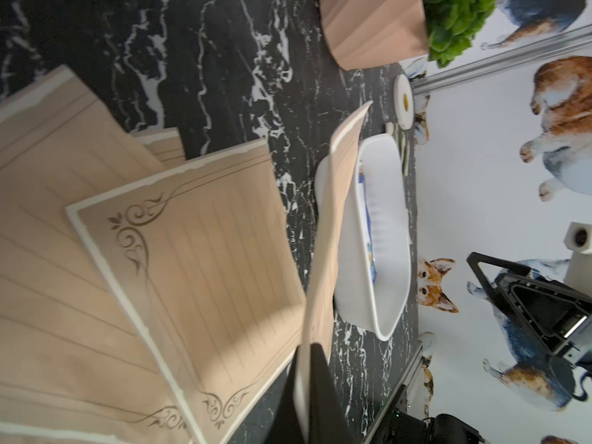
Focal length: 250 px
[request] In three-dimensional space, how far apart are the surface at 193,391 and the surface at 581,107?
[A] 87.5 cm
[B] 150.5 cm
[reply] [A] 87.5 cm
[request] Could you figure out which of the surface at 193,391 and the surface at 291,172 is farther away?
[A] the surface at 291,172
[B] the surface at 193,391
[reply] [A] the surface at 291,172
[request] How much distance separates the camera from the surface at 438,145?
[A] 143.2 cm
[B] 71.6 cm
[C] 35.8 cm
[reply] [B] 71.6 cm
